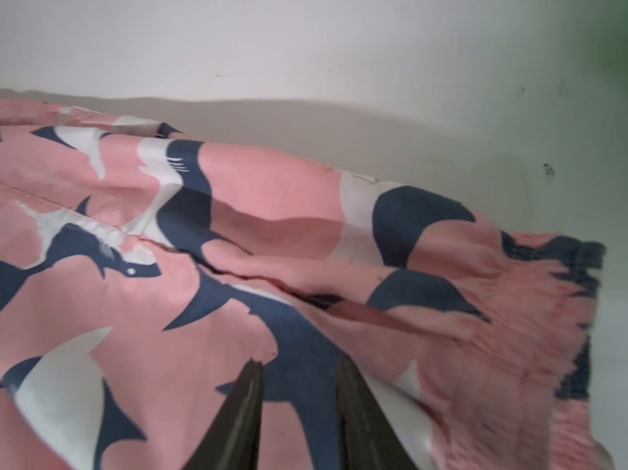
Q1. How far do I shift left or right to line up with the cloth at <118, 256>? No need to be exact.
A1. 4 in to the left

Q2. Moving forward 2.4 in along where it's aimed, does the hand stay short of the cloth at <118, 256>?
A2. Yes

